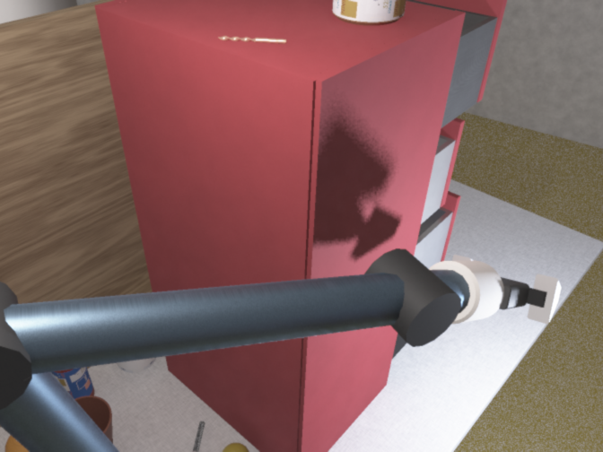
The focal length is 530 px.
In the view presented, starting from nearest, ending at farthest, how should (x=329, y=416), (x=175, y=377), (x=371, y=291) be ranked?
(x=371, y=291), (x=329, y=416), (x=175, y=377)

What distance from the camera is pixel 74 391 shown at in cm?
88.1

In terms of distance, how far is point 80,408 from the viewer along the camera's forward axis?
0.380 m

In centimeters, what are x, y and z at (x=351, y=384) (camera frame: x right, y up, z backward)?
(7.5, -24.1, -81.3)

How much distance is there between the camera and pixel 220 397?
0.868 m

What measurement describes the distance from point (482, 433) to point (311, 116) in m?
1.540

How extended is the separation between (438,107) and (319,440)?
1.699 feet

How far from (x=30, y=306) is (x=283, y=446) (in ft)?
1.876

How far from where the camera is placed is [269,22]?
1.775 feet

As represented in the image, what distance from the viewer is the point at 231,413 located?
34.23 inches

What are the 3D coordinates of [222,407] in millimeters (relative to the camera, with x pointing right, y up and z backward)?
(-132, -304, -881)

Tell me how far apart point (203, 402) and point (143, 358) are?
639mm

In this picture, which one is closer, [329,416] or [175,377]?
[329,416]

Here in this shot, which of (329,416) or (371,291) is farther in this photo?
(329,416)

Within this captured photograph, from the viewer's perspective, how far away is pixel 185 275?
74.3 centimetres

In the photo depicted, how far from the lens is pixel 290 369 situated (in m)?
0.668

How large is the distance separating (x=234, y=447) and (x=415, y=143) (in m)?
0.536

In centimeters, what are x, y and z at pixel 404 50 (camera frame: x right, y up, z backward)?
(9.6, 16.5, -50.6)

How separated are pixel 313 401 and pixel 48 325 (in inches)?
18.87

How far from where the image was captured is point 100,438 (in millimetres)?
397

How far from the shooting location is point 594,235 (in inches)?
98.01

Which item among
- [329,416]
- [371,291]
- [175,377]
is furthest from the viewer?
[175,377]
